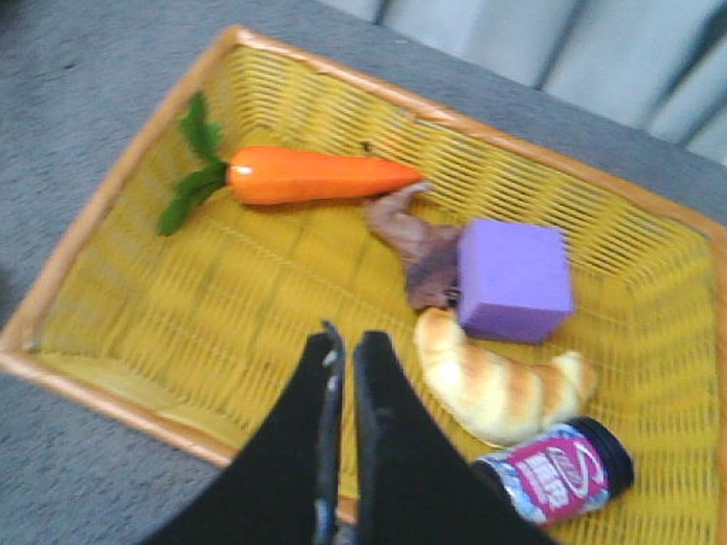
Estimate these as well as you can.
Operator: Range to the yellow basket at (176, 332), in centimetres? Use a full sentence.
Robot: The yellow basket at (176, 332) sits 42.9 centimetres from the camera.
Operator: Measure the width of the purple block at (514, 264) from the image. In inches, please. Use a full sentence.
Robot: Side to side, the width of the purple block at (514, 264) is about 2.7 inches.
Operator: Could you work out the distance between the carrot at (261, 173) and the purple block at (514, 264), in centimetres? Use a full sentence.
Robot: Going straight from the carrot at (261, 173) to the purple block at (514, 264) covers 17.7 centimetres.
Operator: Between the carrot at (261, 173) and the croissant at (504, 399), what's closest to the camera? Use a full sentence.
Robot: In the comparison between the carrot at (261, 173) and the croissant at (504, 399), the closer to the camera is the croissant.
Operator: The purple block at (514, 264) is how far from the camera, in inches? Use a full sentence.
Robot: Along the camera's viewing axis, the purple block at (514, 264) is 17.4 inches out.
